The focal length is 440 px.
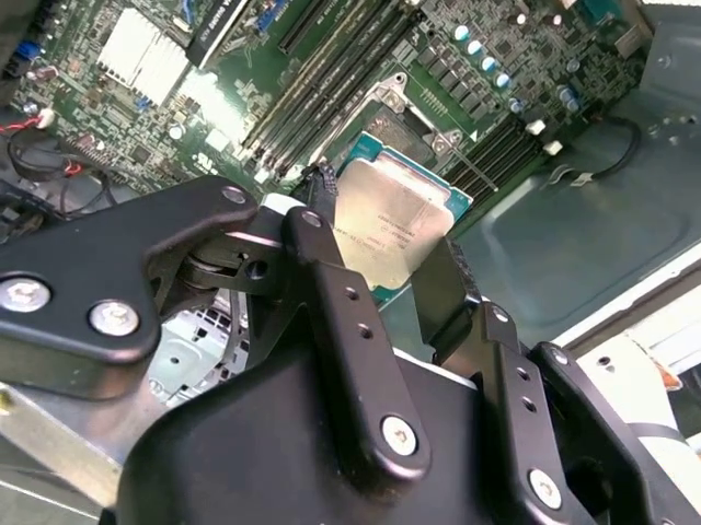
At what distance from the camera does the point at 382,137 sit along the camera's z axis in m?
0.30

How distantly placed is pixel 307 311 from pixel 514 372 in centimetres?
4.8

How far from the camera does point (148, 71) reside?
0.28 m

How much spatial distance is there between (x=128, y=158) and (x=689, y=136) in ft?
1.14

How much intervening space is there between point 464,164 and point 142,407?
11.33 inches

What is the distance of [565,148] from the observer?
0.31 m

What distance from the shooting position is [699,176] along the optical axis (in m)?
0.21

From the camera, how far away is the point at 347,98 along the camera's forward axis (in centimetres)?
28.8

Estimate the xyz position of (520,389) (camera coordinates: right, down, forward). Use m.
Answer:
(0.036, 0.028, 0.091)

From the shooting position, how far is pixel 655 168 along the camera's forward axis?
23.3cm

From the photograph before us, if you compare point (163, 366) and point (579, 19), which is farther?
point (163, 366)

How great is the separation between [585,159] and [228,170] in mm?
247

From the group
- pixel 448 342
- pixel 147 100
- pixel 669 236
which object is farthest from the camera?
pixel 147 100

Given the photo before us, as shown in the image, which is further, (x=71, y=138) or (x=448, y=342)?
(x=71, y=138)

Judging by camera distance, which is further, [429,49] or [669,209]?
[429,49]

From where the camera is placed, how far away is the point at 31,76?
283 millimetres

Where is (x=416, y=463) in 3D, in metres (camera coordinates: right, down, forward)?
(0.010, 0.029, 0.062)

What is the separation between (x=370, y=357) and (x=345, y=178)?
8.1 cm

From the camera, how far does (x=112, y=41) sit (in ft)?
0.87

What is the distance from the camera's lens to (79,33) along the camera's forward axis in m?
0.27

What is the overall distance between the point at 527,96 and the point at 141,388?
29.9cm

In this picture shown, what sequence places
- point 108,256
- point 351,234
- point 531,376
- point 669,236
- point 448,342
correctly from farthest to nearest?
point 669,236 → point 351,234 → point 448,342 → point 531,376 → point 108,256

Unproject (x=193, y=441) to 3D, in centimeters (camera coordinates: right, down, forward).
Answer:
(-2.0, 2.4, 5.6)
